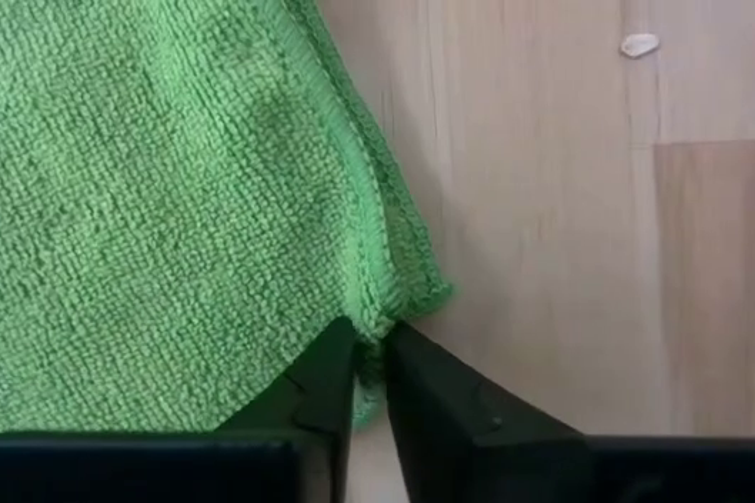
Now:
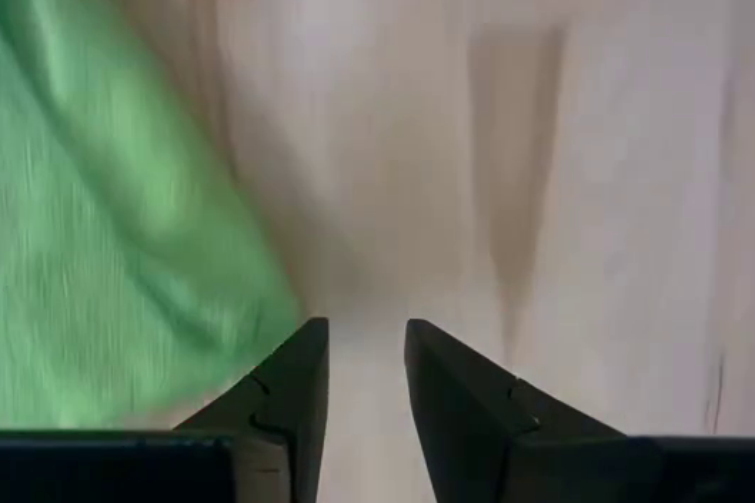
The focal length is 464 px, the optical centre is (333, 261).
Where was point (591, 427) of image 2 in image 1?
on the gripper
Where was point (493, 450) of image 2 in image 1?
on the gripper
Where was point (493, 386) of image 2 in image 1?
on the gripper
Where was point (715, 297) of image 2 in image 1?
out of view
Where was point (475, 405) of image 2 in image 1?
on the gripper
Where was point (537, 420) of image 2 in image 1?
on the gripper
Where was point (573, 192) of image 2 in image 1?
out of view
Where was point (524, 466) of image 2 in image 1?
on the gripper
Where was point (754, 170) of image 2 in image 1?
out of view
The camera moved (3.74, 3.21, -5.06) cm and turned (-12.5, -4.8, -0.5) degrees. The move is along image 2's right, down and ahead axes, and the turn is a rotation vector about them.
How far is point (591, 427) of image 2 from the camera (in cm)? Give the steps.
Same point in image 1: it moves with the camera, so can't triangulate
Depth by eye ≈ 6.0 cm
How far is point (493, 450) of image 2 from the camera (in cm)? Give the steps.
Same point in image 1: it moves with the camera, so can't triangulate
Depth by eye ≈ 6.3 cm
